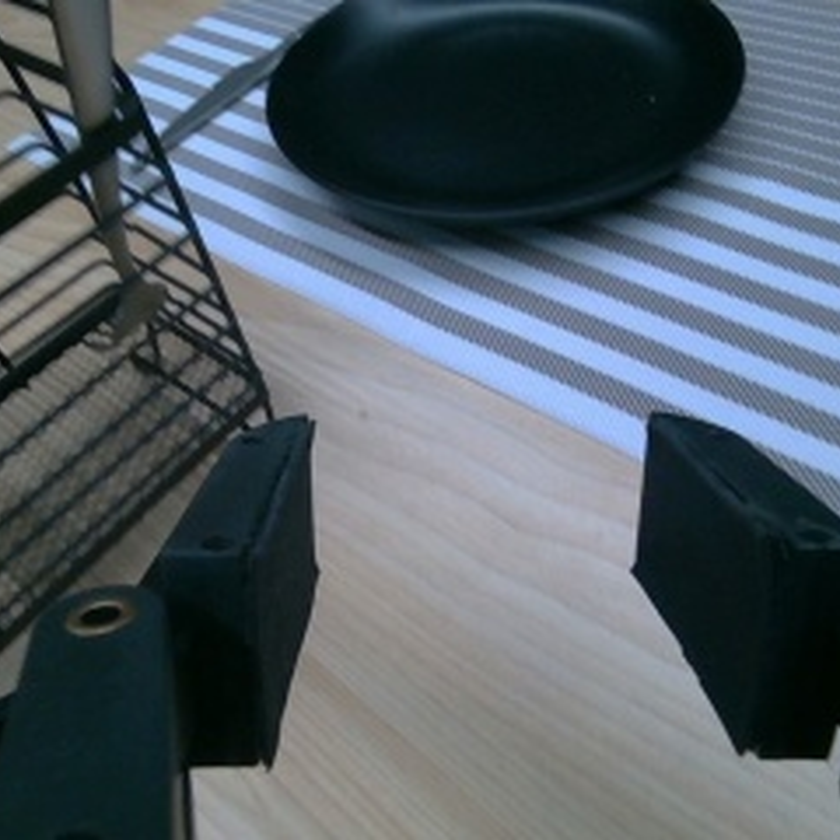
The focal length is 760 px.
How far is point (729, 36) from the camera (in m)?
0.332
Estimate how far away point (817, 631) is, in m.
0.072
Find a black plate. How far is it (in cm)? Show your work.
Position in the image: (474, 113)
Edges: (271, 112), (726, 112)
Size in the image = 726 − 271 = 455 px
Real size ≈ 19.5 cm
Depth = focal length × real size ÷ size in the image = 760 × 19.5 ÷ 455 = 32.6 cm
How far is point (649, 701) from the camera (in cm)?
20.2
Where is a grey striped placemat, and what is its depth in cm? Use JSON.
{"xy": [796, 302], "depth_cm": 27.4}
